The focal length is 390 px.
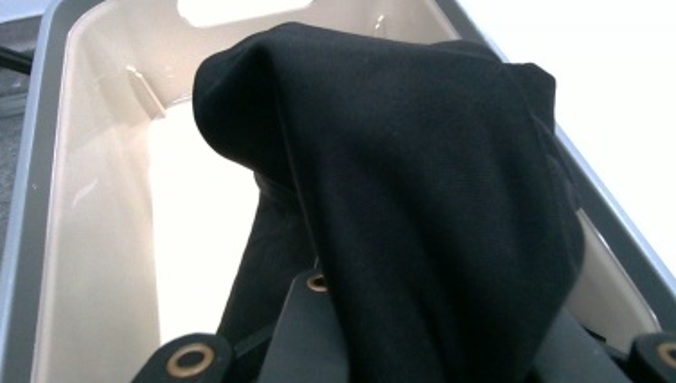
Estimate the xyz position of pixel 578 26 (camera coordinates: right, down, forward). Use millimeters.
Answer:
(200, -138, 316)

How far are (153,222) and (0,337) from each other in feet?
0.397

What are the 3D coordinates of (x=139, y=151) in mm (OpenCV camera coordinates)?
(-119, -24, 238)

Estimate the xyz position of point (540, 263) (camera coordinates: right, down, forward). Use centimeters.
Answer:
(3.4, 1.2, 6.4)

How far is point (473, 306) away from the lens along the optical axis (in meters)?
0.064

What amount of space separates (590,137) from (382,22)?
161 millimetres

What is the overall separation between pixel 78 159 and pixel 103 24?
0.289 ft

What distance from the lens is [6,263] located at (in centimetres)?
12.2

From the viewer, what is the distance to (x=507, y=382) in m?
0.060

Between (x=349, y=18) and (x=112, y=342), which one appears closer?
(x=112, y=342)

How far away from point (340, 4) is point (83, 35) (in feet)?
0.477

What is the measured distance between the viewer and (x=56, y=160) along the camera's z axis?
15.8 cm

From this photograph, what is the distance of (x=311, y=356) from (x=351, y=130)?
0.132 ft

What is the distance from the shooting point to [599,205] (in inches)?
5.11

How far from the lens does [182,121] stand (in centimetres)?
26.7

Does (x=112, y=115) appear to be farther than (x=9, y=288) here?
Yes

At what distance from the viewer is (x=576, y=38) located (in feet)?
1.012

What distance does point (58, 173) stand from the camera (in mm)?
156

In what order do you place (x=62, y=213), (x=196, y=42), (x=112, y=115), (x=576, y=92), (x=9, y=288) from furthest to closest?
1. (x=576, y=92)
2. (x=196, y=42)
3. (x=112, y=115)
4. (x=62, y=213)
5. (x=9, y=288)

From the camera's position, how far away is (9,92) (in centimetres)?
122.6

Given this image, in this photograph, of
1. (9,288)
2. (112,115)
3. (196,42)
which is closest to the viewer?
(9,288)

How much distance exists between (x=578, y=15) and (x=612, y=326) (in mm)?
296
